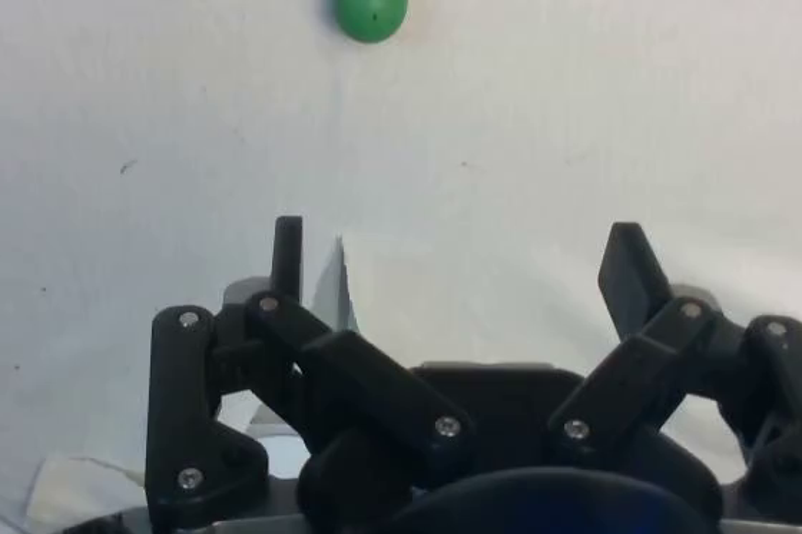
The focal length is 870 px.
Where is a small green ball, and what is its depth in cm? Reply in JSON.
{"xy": [367, 20], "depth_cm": 48.0}
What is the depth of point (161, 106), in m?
0.558
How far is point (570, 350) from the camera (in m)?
0.688
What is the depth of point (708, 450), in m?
0.762
